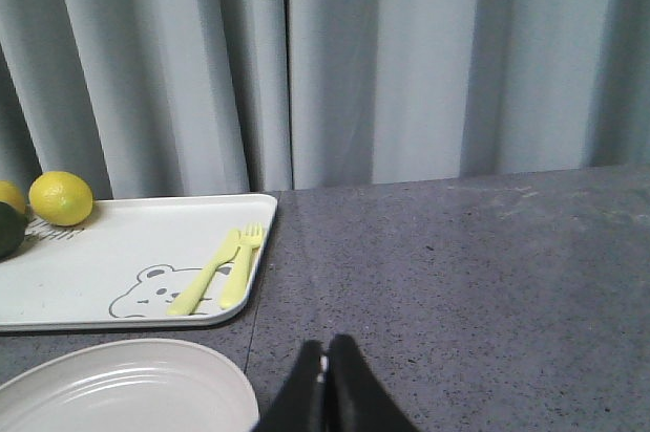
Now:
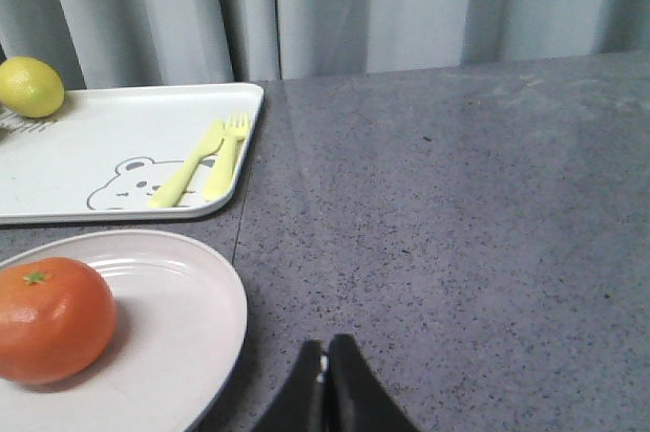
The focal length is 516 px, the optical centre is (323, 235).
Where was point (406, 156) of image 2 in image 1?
[411, 265]
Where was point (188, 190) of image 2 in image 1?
[205, 297]
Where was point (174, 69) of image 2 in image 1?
[195, 181]
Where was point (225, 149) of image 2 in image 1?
[240, 257]
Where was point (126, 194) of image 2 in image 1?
[146, 301]
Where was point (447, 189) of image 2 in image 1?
[450, 298]
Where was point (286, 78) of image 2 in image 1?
[297, 188]
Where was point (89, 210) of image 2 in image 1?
[111, 317]
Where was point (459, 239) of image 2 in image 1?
[463, 349]
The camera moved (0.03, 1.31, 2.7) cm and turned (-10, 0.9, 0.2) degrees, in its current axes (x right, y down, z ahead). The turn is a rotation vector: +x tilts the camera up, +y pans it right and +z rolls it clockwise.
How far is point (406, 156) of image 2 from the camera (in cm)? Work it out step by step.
In image 1: (411, 265)
Lens distortion: small
Without the rotation = (411, 265) rotated by (10, -0.9, -0.2) degrees = (403, 174)
Parallax in y = 174 - 156 = 18 px
Pixels from centre = 174 - 235 = -61 px
Depth = (focal length * move down - pixels from centre * move ahead) / parallax = (516 * 1.31 - (-61) * 2.7) / 18 = (675.96 - (-164.7)) / 18 = 840.66 / 18 = 46.7 cm
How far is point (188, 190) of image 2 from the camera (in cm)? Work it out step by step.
In image 1: (205, 297)
Lens distortion: small
Without the rotation = (205, 297) rotated by (10, -0.9, -0.2) degrees = (197, 207)
Parallax in y = 207 - 190 = 17 px
Pixels from centre = 207 - 235 = -28 px
Depth = (focal length * move down - pixels from centre * move ahead) / parallax = (516 * 1.31 - (-28) * 2.7) / 17 = (675.96 - (-75.6)) / 17 = 751.56 / 17 = 44.2 cm
